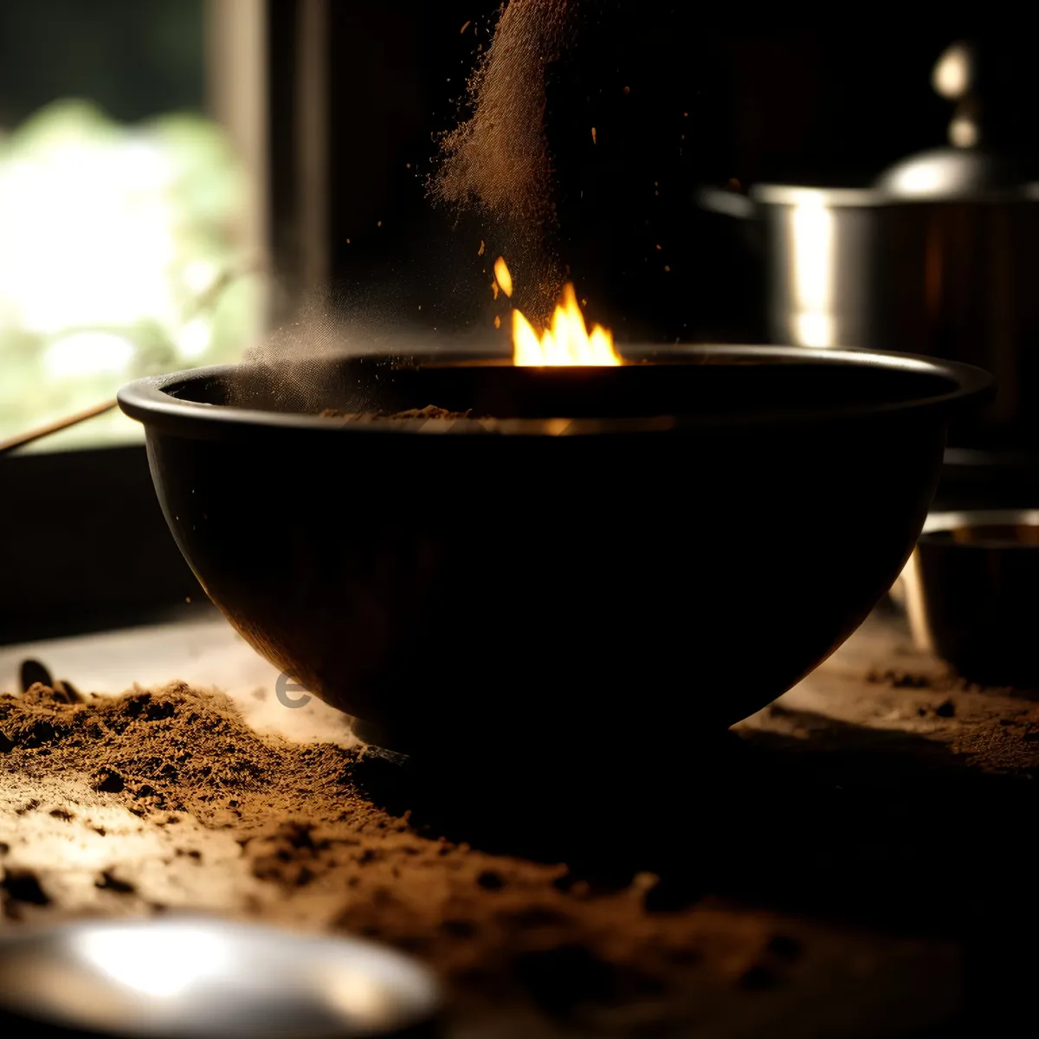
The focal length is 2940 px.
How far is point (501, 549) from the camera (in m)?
0.749
